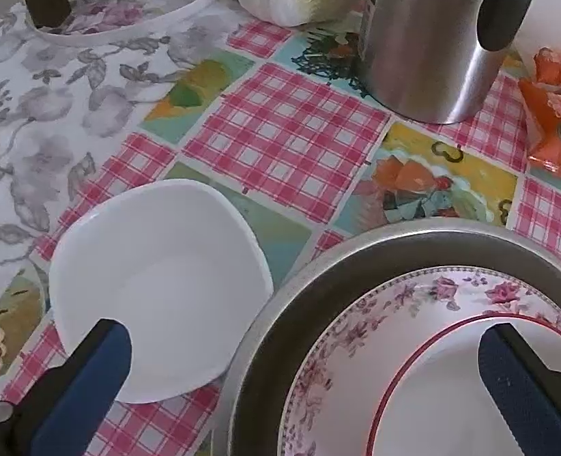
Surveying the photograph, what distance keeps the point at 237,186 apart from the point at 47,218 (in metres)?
0.148

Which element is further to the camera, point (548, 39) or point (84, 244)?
point (548, 39)

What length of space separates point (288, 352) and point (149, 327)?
10.4cm

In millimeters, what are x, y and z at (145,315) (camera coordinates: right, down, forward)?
(-84, 55, 246)

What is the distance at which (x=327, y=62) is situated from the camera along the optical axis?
0.359m

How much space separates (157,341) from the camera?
0.785ft

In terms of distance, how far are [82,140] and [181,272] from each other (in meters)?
0.153

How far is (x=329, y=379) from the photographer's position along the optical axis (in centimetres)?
19.2

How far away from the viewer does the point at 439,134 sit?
1.059ft

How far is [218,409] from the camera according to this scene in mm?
166

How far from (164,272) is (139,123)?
136 mm

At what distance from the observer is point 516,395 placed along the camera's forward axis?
0.086 metres

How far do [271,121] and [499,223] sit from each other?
0.625 feet

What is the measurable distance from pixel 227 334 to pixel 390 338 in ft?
0.301

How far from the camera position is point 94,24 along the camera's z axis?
1.258 feet

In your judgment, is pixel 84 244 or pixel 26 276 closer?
pixel 84 244

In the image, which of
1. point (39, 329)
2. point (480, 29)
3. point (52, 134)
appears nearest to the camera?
point (480, 29)

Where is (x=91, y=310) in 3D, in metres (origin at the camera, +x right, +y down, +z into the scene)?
(-0.101, 0.045, 0.204)

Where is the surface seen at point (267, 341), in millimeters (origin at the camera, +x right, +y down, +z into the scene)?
(-6, 51, 183)

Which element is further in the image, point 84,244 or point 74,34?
point 74,34

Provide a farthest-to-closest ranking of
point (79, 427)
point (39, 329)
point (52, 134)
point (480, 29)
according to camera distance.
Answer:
point (52, 134) > point (39, 329) > point (480, 29) > point (79, 427)

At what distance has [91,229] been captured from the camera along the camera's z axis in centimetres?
21.0

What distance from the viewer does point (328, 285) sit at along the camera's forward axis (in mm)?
197
